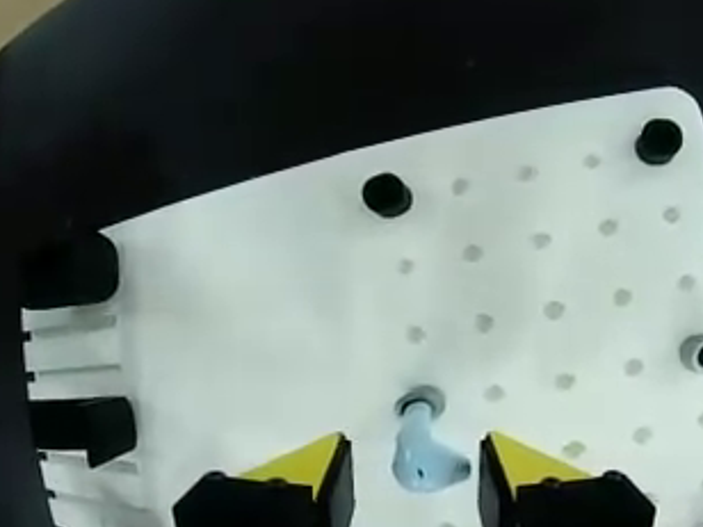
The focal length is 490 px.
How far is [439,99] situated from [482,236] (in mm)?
49

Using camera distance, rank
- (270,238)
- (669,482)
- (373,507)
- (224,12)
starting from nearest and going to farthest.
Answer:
(669,482), (373,507), (270,238), (224,12)

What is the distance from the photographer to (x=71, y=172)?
215 mm

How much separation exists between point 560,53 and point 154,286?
0.17m

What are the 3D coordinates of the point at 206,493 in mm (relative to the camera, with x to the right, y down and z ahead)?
(-30, 45, 85)

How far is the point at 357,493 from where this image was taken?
0.447ft

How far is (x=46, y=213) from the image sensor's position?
219 mm

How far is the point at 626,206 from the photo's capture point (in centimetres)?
11.8

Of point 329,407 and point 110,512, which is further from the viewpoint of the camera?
point 110,512

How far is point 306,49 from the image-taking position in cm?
17.0

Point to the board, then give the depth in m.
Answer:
(574, 258), 0.123 m

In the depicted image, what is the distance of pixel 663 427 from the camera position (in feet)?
0.35

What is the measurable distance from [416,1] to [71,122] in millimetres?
188

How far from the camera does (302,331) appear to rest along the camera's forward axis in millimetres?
148

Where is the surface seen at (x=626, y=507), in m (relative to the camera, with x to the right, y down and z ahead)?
(0.048, 0.045, 0.069)

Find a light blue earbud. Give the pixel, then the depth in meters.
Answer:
(418,455), 0.099 meters

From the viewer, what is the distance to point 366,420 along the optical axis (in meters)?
0.14

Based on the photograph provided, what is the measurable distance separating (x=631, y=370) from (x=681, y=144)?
64mm
